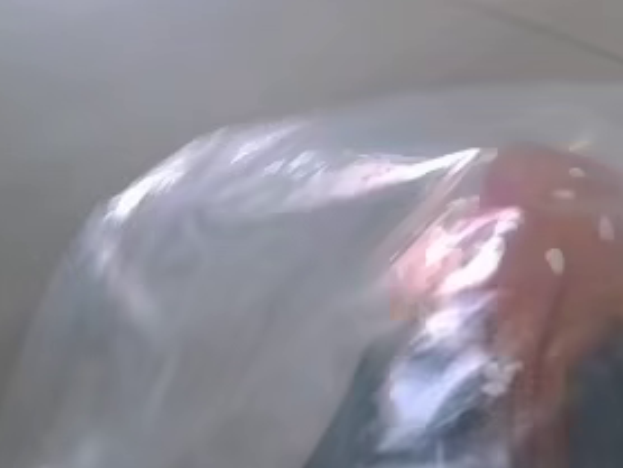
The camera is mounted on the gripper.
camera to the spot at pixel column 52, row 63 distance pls 40.2 centimeters
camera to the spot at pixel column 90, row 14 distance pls 43.5 centimeters
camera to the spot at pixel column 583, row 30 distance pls 29.7 centimeters
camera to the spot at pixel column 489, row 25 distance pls 31.7 centimeters
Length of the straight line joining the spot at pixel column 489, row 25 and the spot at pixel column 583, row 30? 3.6 centimeters
